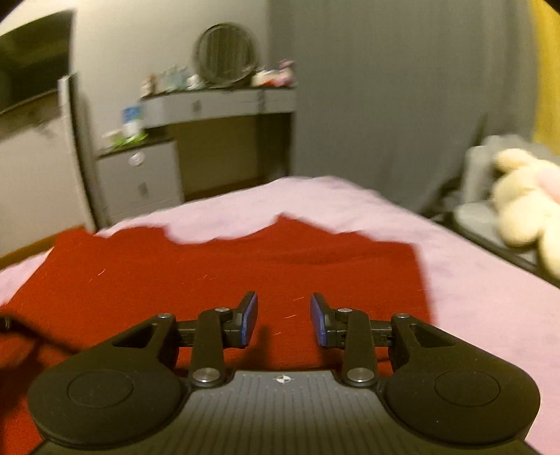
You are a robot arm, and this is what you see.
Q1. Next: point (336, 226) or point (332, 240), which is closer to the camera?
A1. Point (332, 240)

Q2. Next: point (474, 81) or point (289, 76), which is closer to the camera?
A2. Point (474, 81)

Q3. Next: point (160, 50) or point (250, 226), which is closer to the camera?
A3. Point (250, 226)

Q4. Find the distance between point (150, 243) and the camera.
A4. Approximately 30.7 cm

